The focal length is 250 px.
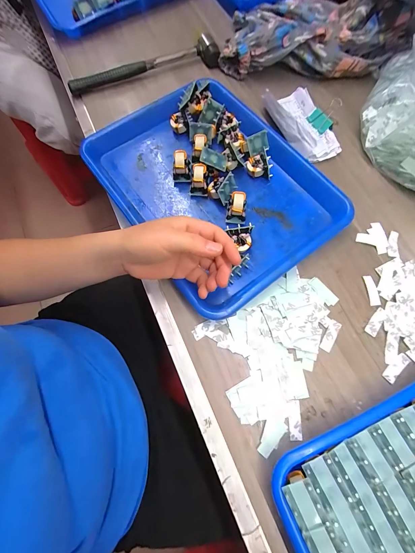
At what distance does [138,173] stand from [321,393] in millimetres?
385

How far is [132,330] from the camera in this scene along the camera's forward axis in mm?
426

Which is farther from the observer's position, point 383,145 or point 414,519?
point 383,145

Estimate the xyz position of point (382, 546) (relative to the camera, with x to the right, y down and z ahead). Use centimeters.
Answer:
(14.6, 22.5, 20.8)

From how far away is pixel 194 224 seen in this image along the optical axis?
0.255m

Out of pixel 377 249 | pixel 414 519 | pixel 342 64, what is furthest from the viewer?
pixel 342 64

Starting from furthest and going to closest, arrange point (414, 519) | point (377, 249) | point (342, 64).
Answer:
point (342, 64) → point (377, 249) → point (414, 519)

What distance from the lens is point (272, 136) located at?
1.199ft

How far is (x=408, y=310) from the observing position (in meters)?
0.304

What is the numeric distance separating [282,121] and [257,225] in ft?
0.559

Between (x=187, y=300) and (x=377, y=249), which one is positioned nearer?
(x=187, y=300)

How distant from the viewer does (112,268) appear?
26.7 centimetres

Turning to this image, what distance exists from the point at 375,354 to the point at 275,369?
0.120 metres

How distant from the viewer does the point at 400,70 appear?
35.8cm

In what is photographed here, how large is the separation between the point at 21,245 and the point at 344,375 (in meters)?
0.407

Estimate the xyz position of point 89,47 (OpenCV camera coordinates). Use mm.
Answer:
(-231, -447, 488)

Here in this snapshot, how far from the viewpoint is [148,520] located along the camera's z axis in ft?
1.199

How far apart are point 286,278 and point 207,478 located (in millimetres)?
342

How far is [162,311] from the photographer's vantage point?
310mm

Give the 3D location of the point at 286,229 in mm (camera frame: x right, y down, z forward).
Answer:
(109, -64, 345)

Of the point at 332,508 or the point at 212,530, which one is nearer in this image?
the point at 332,508

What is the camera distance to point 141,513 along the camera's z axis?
1.218ft

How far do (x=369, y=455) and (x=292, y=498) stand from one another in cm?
8.2
